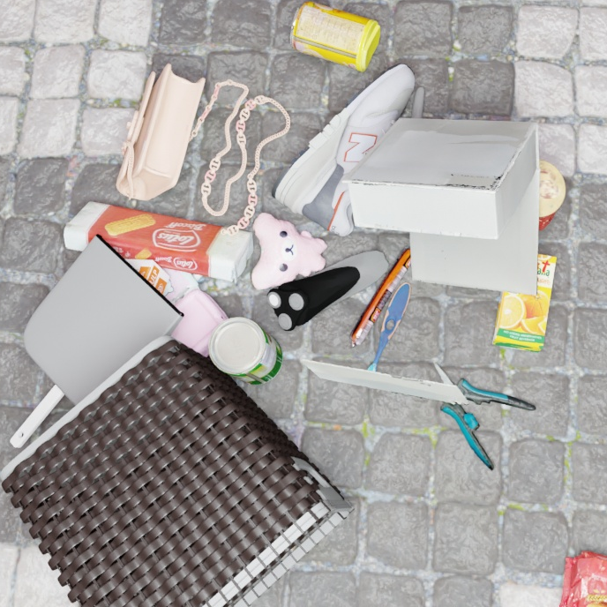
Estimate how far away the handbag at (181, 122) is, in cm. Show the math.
Edges: (145, 82), (288, 132)
True span parallel to the image plane ≈ 19.7 cm
Apparent span = √((288 − 145)² + (132 − 82)²) = 151 px
Focal length ≈ 810 px
Distance = focal length × true span ÷ apparent span = 810 × 19.7 ÷ 151 = 105.7 cm
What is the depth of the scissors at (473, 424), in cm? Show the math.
Edges: (435, 365), (493, 469)
True span parallel to the image plane ≈ 14.6 cm
Apparent span = √((493 − 435)² + (469 − 365)²) = 119 px
Distance = focal length × true span ÷ apparent span = 810 × 14.6 ÷ 119 = 99.4 cm
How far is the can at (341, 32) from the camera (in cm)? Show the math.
Edges: (293, 20), (376, 48)
True span parallel to the image plane ≈ 11.7 cm
Apparent span = √((376 − 293)² + (48 − 20)²) = 88 px
Distance = focal length × true span ÷ apparent span = 810 × 11.7 ÷ 88 = 107.7 cm
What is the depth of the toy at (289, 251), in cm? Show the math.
Edges: (267, 212), (267, 289)
True span parallel to the image plane ≈ 9.7 cm
Apparent span = 289 − 212 = 77 px
Distance = focal length × true span ÷ apparent span = 810 × 9.7 ÷ 77 = 102.0 cm
